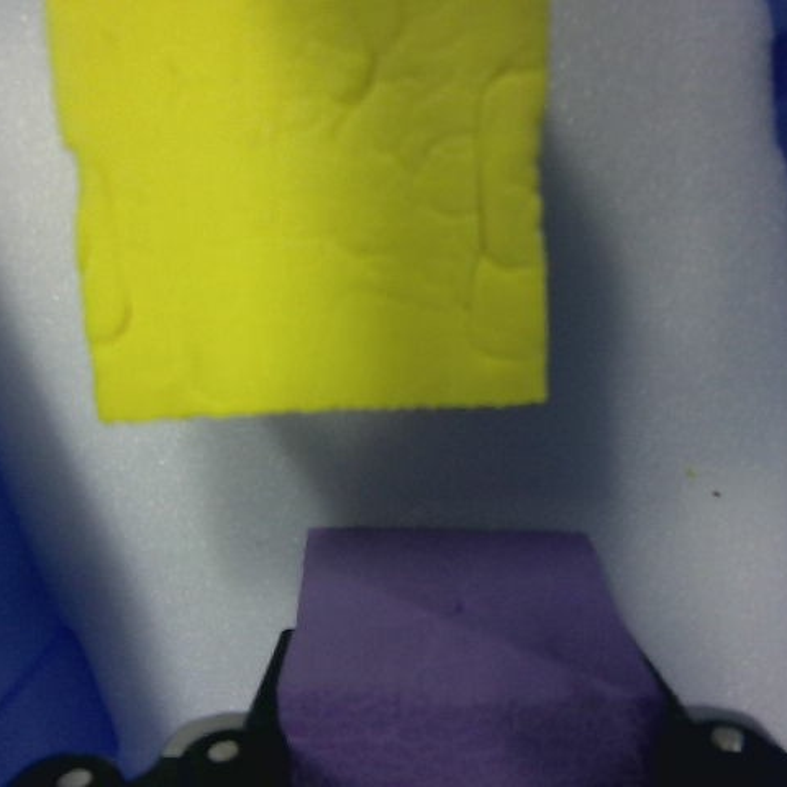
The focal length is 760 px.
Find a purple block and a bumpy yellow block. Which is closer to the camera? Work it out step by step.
Purple block: pixel (459, 655), depth ≈ 11.9 cm
Bumpy yellow block: pixel (313, 205), depth ≈ 9.2 cm
Comparison: 9.2 < 11.9
Closer: bumpy yellow block
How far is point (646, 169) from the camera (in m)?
0.151
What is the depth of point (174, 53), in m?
0.088
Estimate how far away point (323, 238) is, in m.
0.093
